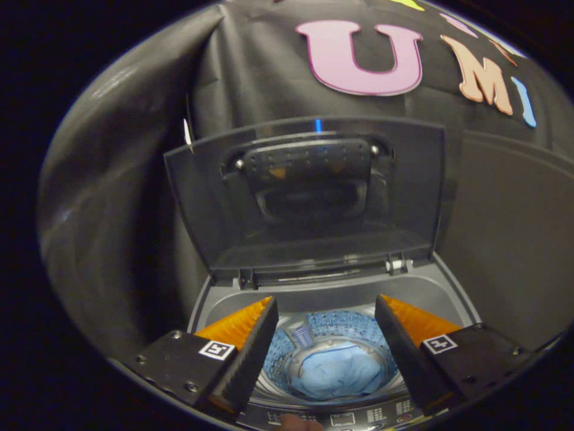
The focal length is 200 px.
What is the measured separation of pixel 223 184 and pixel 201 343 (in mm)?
181

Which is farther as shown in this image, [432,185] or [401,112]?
[401,112]

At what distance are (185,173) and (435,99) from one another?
551 mm

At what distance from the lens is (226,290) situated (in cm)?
24.6

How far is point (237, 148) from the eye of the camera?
0.195 m

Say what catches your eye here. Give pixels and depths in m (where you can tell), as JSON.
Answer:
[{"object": "control panel", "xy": [353, 417]}, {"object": "drum", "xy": [353, 328]}, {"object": "lid", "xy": [305, 197], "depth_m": 0.214}, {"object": "washing machine", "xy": [455, 293], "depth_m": 0.155}, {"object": "light blue cloth", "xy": [338, 371]}]

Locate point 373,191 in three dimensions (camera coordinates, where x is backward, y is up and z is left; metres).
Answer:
(-0.205, 0.032, -0.097)

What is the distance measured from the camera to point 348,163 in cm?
19.2

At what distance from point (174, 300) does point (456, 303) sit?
1.593 ft

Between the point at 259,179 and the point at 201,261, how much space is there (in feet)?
0.506

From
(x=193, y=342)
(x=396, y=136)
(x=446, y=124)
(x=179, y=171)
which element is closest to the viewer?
(x=193, y=342)

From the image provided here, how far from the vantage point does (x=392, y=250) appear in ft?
0.753

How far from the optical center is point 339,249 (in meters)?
0.238

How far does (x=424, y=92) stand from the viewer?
292mm

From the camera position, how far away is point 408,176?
19.3 centimetres

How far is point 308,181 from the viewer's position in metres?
0.205

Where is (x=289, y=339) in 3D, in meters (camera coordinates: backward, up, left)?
(-0.224, -0.197, 0.007)
